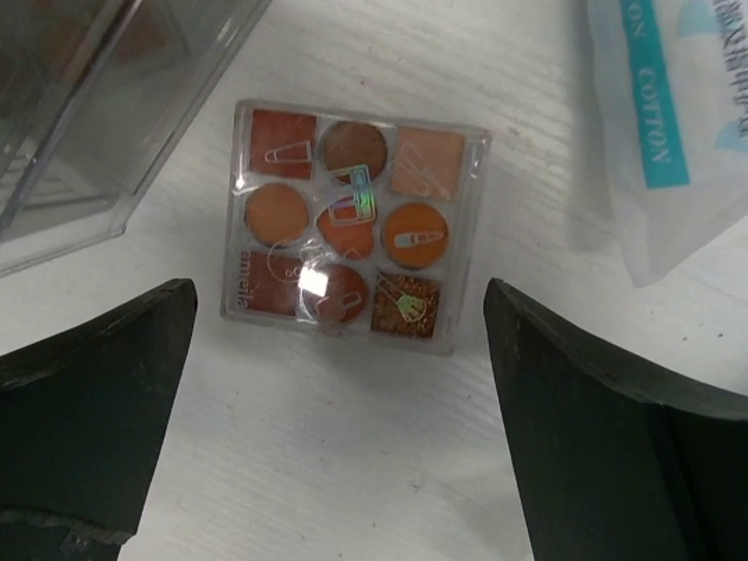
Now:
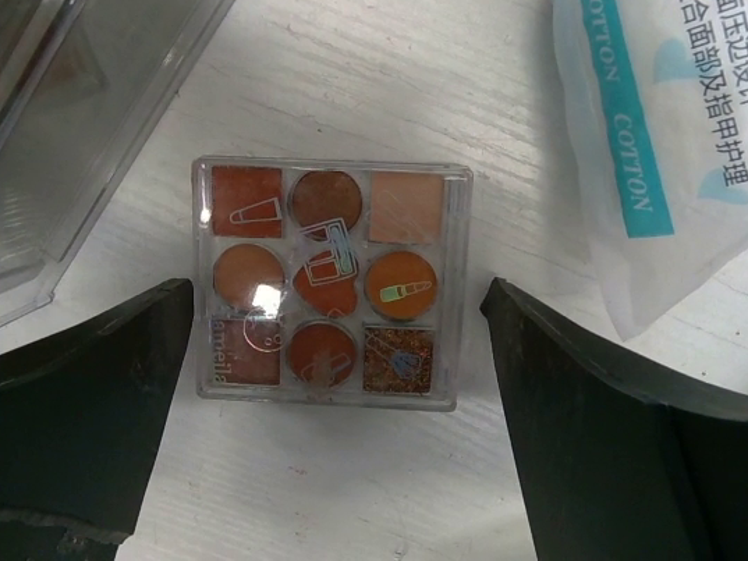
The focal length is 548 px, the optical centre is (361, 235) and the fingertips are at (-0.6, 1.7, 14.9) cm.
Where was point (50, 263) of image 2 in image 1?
[124, 197]
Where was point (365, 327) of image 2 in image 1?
[378, 271]
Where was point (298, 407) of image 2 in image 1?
[313, 338]
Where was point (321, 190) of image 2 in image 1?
[350, 138]
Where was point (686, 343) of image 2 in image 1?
[703, 304]
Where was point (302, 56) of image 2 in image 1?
[350, 13]
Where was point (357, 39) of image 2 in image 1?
out of view
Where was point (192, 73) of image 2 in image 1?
[255, 28]
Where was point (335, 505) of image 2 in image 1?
[358, 436]
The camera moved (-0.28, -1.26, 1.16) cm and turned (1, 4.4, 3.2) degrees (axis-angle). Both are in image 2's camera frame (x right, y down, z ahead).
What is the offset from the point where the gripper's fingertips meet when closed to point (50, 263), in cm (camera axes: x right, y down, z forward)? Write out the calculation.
Match in image 1: (124, 197)
Lens distortion: small
Corrected for the turn = (124, 197) rotated by (-1, -4.4, -3.2) degrees = (71, 220)
Parallax in y = 220 − 263 = -43 px
Pixels from centre = 220 − 235 = -15 px
Depth = (focal length × move down − pixels from centre × move ahead) ÷ parallax = (548 × (-1.26) − (-15) × 1.16) ÷ (-43) = (-690.48 − (-17.4)) ÷ (-43) = -673.08 ÷ (-43) = 15.7 cm
Right of the camera = (x − centre x) × depth ÷ focal length = (50 − 361) × 15.7 ÷ 548 = -8.9 cm
Down from the camera = (y − centre y) × depth ÷ focal length = (263 − 235) × 15.7 ÷ 548 = 0.8 cm
From the fingertips = (right, down, depth) − fingertips = (-8.9, 0.8, 15.7) − (-0.6, 1.7, 14.9) = (-8.3, -0.9, 0.8) cm
If I closed now, would that point be between the fingertips? no
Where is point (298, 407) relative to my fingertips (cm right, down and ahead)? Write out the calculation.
Match in image 1: (313, 338)
Lens distortion: small
Corrected for the turn = (313, 338) rotated by (-1, -4.4, -3.2) degrees = (276, 353)
Parallax in y = 353 − 407 = -54 px
Pixels from centre = 353 − 235 = 118 px
Depth = (focal length × move down − pixels from centre × move ahead) ÷ parallax = (548 × (-1.26) − 118 × 1.16) ÷ (-54) = (-690.48 − 136.88) ÷ (-54) = -827.36 ÷ (-54) = 15.3 cm
Right of the camera = (x − centre x) × depth ÷ focal length = (298 − 361) × 15.3 ÷ 548 = -1.8 cm
Down from the camera = (y − centre y) × depth ÷ focal length = (407 − 235) × 15.3 ÷ 548 = 4.8 cm
From the fingertips = (right, down, depth) − fingertips = (-1.8, 4.8, 15.3) − (-0.6, 1.7, 14.9) = (-1.2, 3.1, 0.4) cm
If I closed now, would that point be between the fingertips? no
